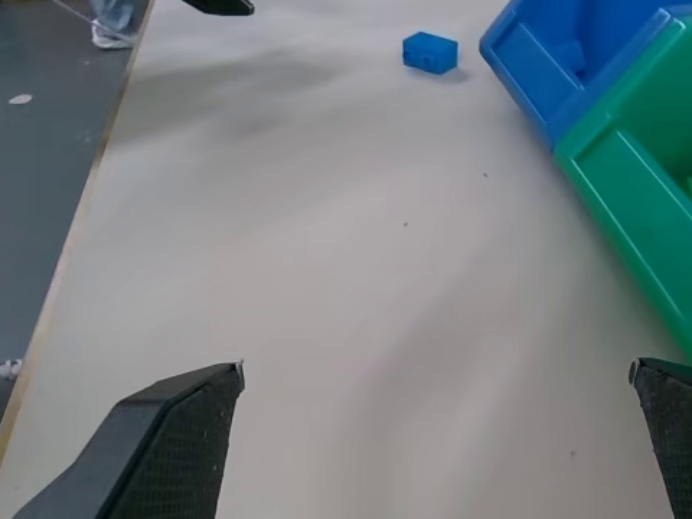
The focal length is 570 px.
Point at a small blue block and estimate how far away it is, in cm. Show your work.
Pixel: (426, 52)
Endpoints: (403, 45), (456, 60)
Apparent span = sqrt((456 - 403)**2 + (60 - 45)**2) = 55 px
True span ~ 3.5 cm
Distance from the camera = focal length * true span / apparent span = 570 * 3.5 / 55 = 36.3 cm
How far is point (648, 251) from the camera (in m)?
0.198
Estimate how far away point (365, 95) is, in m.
0.352
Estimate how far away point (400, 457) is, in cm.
17.8
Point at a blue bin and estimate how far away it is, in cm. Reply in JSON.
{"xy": [580, 39], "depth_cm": 32.5}
